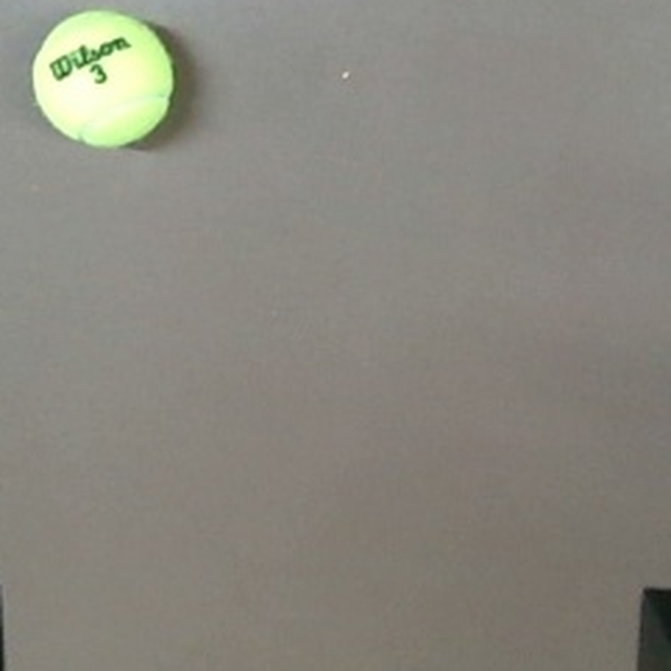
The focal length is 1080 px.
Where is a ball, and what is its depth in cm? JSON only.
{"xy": [107, 76], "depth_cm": 52.6}
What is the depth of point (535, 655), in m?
0.634
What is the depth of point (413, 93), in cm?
58.3
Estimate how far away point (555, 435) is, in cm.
61.2
